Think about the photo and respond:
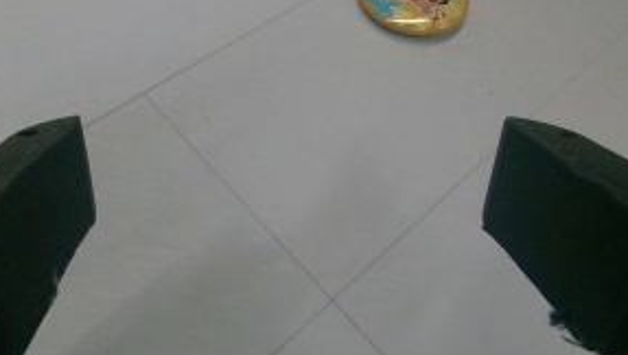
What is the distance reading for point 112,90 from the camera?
0.157 metres

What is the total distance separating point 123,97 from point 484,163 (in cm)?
12.4

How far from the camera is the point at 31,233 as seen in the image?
7.1cm

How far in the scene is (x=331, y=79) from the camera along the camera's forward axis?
0.174 metres

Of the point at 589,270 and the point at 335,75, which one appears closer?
the point at 589,270

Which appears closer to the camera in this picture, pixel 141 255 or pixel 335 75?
pixel 141 255

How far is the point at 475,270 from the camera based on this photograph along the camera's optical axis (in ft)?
0.481

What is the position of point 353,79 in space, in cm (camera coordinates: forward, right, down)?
(17.6, 1.4, -3.5)

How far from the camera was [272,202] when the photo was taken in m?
0.146

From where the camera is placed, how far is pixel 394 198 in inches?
6.07

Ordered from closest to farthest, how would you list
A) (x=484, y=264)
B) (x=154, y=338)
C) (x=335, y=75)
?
(x=154, y=338) → (x=484, y=264) → (x=335, y=75)

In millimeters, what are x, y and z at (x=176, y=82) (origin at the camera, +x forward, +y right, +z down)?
(163, -48, -33)

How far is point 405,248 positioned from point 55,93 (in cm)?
12.5

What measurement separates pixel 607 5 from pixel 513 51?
0.190 ft

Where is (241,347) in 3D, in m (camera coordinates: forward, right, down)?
(0.123, -0.019, 0.045)

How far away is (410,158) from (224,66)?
0.238 feet

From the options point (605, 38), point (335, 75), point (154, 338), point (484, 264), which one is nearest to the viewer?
point (154, 338)

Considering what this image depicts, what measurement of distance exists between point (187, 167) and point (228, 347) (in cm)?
5.7

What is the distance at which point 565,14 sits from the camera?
21.2cm

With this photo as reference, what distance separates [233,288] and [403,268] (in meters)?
0.050

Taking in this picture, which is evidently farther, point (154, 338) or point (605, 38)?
point (605, 38)

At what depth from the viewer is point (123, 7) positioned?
0.176 metres

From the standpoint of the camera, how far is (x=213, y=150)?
15.2 centimetres
